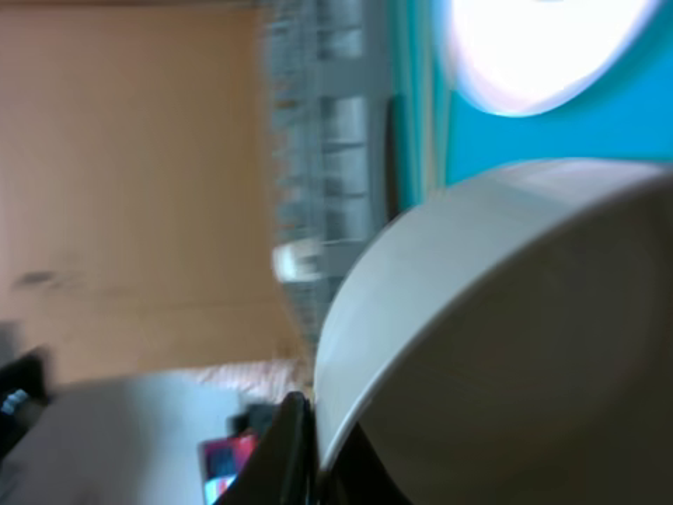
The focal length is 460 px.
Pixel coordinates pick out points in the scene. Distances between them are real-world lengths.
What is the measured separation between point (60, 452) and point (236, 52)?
270.4 cm

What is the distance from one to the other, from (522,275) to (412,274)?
54 millimetres

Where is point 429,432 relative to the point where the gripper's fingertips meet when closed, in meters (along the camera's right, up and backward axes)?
(0.032, -0.017, -0.037)

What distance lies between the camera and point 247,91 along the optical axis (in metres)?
1.004

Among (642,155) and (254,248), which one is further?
(254,248)

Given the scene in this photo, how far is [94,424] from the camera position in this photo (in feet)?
8.654

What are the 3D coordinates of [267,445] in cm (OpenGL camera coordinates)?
(-1.1, -3.0, -6.9)

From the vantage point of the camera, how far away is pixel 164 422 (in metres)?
2.717

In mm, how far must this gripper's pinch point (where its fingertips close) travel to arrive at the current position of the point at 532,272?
69

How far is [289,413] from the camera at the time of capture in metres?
0.082

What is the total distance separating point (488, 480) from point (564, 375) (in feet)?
0.126

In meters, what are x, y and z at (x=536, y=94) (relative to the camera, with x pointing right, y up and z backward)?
(0.115, 0.091, -0.267)

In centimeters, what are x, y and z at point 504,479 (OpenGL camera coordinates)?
(5.0, -6.8, -13.8)

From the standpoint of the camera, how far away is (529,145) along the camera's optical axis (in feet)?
0.955

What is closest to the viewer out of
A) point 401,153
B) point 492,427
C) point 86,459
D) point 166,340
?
point 492,427

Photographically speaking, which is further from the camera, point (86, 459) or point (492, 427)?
point (86, 459)

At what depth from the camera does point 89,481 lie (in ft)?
8.745

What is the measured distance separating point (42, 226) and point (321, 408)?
1.068 meters

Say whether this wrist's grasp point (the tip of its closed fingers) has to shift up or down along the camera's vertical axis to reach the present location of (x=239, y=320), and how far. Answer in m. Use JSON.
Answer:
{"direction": "down", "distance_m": 0.123}

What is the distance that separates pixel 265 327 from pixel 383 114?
27.68 inches

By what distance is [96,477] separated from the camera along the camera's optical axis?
267.1 cm

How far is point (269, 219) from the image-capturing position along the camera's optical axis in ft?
3.414

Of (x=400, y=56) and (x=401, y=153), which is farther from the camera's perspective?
(x=401, y=153)

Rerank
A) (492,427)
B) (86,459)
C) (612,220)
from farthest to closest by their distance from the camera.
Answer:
(86,459)
(492,427)
(612,220)

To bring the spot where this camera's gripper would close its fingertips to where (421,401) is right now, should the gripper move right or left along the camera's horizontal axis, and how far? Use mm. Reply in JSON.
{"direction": "right", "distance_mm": 29}

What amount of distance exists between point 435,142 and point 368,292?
0.350 metres

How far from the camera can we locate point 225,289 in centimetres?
103.3
